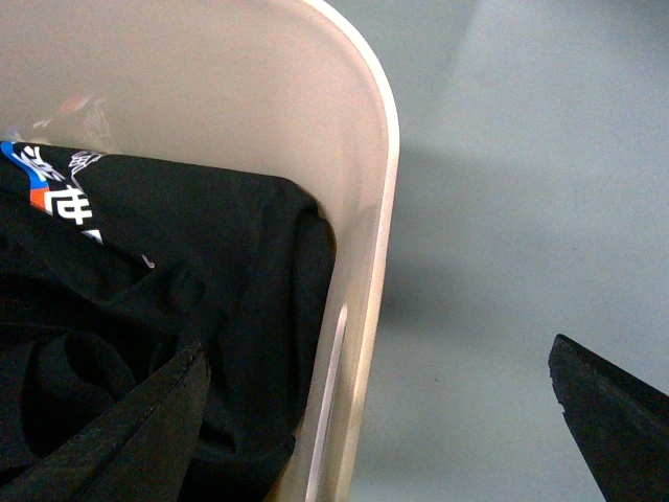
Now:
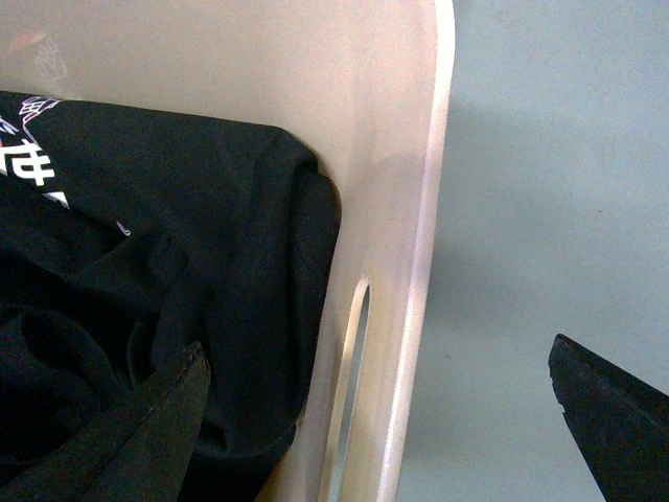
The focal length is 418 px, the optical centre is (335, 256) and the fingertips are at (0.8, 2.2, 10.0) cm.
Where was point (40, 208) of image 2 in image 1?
[78, 243]
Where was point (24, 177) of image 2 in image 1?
[66, 217]
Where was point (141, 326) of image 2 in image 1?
[162, 348]
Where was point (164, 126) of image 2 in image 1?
[189, 176]
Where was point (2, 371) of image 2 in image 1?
[45, 383]
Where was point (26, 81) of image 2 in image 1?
[75, 138]
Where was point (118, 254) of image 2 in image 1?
[144, 284]
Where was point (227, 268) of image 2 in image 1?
[238, 297]
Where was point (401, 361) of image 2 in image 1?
[360, 361]
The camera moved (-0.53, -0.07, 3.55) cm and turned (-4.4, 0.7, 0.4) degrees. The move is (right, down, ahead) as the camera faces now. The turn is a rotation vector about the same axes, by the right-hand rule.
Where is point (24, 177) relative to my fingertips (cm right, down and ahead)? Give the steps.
In image 1: (66, 217)
Lens distortion: small
With the camera's turn undone = (66, 217) rotated by (4.4, -0.7, -0.4) degrees = (56, 186)
Disparity in x = 56 - 24 = 32 px
Pixels from centre = 56 - 335 = -279 px
Depth = (focal length · move right - pixels from centre · move ahead) / disparity = (418 · (-0.53) - (-279) · 3.55) / 32 = (-221.54 - (-990.45)) / 32 = 768.91 / 32 = 24.0 cm
Right of the camera ≈ -18.1 cm
Down from the camera ≈ -4.6 cm
Offset = (right, down, depth) - fingertips = (-18.1, -4.6, 24.0) - (0.8, 2.2, 10.0) = (-18.9, -6.8, 14.0) cm
Would the fingertips close on that exact spot? no
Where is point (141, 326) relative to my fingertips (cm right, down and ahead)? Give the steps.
In image 1: (162, 348)
Lens distortion: small
With the camera's turn undone = (162, 348) rotated by (4.4, -0.7, -0.4) degrees = (159, 316)
Disparity in x = 159 - 141 = 18 px
Pixels from centre = 159 - 335 = -176 px
Depth = (focal length · move right - pixels from centre · move ahead) / disparity = (418 · (-0.53) - (-176) · 3.55) / 18 = (-221.54 - (-624.8)) / 18 = 403.26 / 18 = 22.4 cm
Right of the camera = (x - centre x) · depth / focal length = (141 - 335) · 22.4 / 418 = -10.4 cm
Down from the camera = (y - centre y) · depth / focal length = (326 - 256) · 22.4 / 418 = 3.8 cm
Offset = (right, down, depth) - fingertips = (-10.4, 3.8, 22.4) - (0.8, 2.2, 10.0) = (-11.2, 1.6, 12.4) cm
Would the fingertips close on that exact spot? no
